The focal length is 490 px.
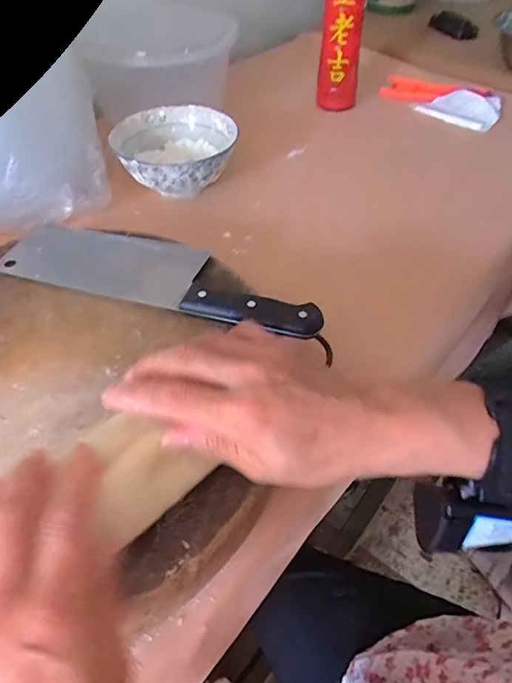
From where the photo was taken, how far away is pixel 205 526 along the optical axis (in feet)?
0.937

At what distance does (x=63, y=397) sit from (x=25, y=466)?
107mm

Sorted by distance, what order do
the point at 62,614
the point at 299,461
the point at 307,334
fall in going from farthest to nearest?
the point at 307,334 → the point at 299,461 → the point at 62,614

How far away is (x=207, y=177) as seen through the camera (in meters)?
0.559

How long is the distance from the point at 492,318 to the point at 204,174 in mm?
720

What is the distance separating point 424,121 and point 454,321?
0.446 meters

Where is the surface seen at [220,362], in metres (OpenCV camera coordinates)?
(-0.019, 0.011, 0.264)

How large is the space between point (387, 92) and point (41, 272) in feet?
2.066

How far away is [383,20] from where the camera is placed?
1049 millimetres

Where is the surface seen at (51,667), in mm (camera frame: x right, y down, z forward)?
(-73, 117, 178)

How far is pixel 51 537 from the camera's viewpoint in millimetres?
209

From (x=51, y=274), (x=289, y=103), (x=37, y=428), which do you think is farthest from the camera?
(x=289, y=103)

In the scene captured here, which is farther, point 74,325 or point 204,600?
point 74,325

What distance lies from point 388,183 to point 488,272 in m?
0.257

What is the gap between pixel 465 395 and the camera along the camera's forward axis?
0.273 meters

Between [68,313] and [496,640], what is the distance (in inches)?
17.09

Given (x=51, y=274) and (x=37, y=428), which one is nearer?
(x=37, y=428)

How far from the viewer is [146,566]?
0.270 metres

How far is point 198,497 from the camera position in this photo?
11.68 inches

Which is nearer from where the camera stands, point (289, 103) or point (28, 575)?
point (28, 575)

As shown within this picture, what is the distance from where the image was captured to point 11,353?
14.70 inches

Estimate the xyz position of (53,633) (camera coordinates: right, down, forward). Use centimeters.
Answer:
(-7.5, 10.8, 18.4)

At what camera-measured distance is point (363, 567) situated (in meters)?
0.544
